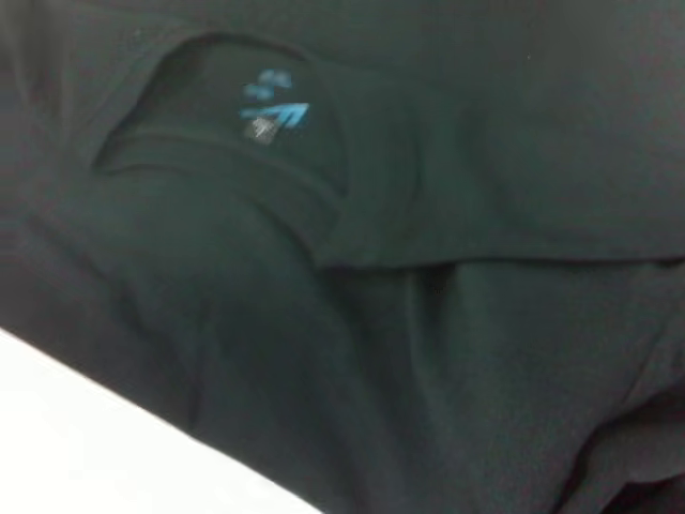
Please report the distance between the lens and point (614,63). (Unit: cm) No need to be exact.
28 cm
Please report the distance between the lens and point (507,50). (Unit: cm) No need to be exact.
30 cm
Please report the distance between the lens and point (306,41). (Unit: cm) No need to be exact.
35 cm
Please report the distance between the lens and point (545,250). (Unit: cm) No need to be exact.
26 cm
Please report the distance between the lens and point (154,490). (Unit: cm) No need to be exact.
28 cm
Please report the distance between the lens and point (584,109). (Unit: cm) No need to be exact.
28 cm
